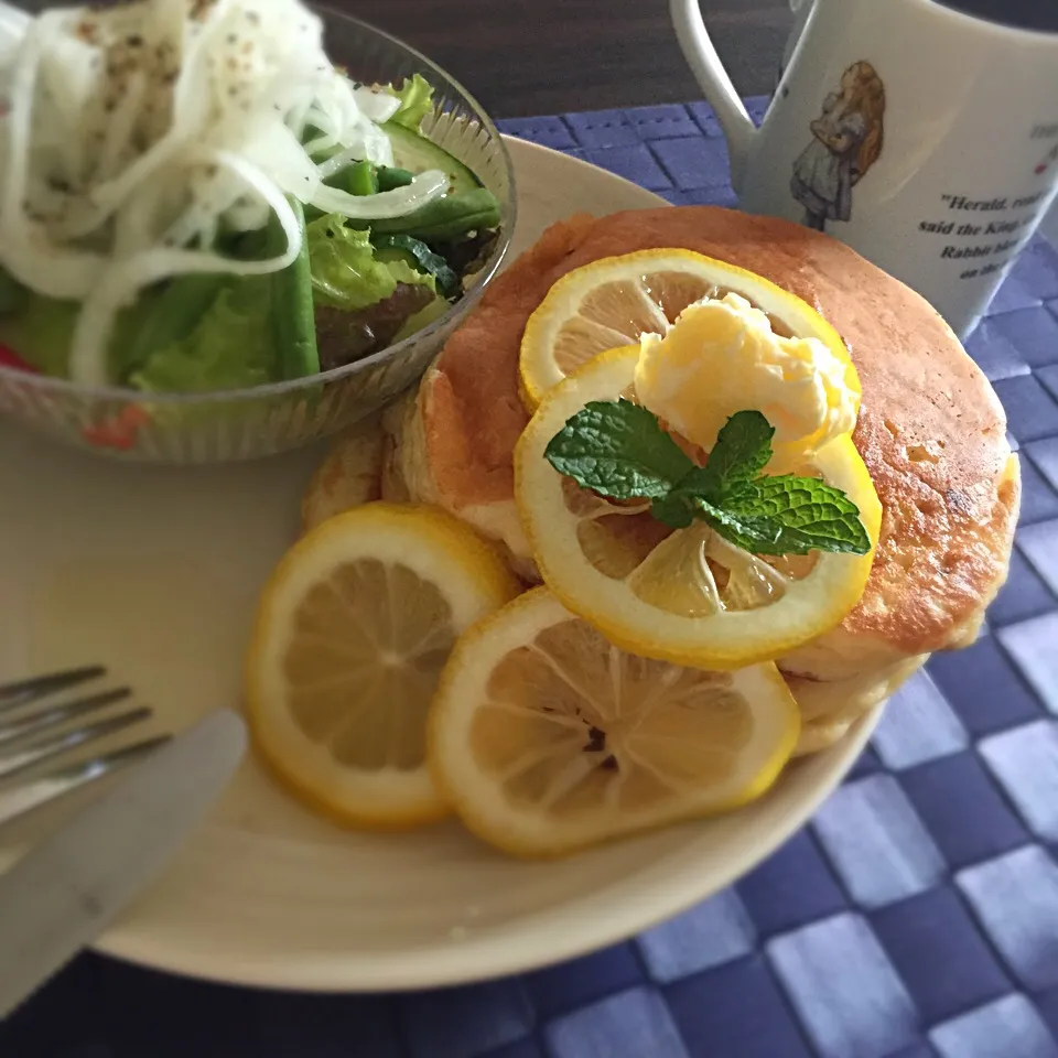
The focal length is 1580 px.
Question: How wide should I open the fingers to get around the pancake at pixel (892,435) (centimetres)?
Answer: Around 10.2 cm, I'd say.

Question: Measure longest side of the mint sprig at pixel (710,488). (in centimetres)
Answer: around 5.0 cm

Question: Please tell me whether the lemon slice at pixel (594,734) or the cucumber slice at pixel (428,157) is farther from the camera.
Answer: The cucumber slice is the farther one.

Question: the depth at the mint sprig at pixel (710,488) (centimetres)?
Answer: Roughly 24.2 cm.

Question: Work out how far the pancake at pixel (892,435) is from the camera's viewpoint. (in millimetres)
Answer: About 275 mm.

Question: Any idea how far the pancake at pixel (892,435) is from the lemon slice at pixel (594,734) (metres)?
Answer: Best guess: 0.075 m.

